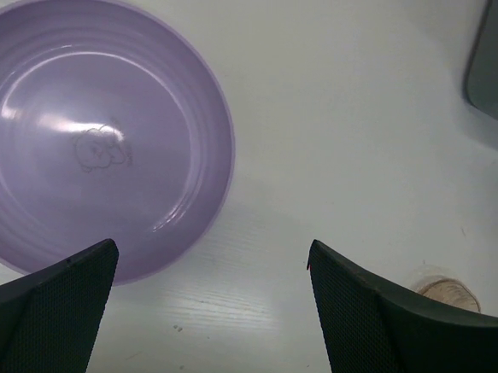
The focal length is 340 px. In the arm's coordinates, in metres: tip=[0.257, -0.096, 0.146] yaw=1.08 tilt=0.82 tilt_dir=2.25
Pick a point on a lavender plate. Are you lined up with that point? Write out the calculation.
Lavender plate: pixel (92, 136)
Where the gripper would land if lowered straight down: (153, 206)
Gap right in the image ≈ -0.045 m
Gap up in the image ≈ 0.054 m
Image right, in the arm's axes = (cos(yaw), sin(yaw)) = (cos(1.08), sin(1.08)) = (0.471, 0.882)
Image up, in the arm's axes = (-sin(yaw), cos(yaw)) = (-0.882, 0.471)
Move = gap right × image right + gap up × image up = -0.045 × (0.471, 0.882) + 0.054 × (-0.882, 0.471) = (-0.069, -0.014) m
Target = tip + move = (0.257, -0.096) + (-0.069, -0.014) = (0.188, -0.110) m
Distance to move = √((-0.069)² + (-0.014)²) = 0.070 m
Lined up (within 0.02 m)? 0.070 ≥ 0.02, so no
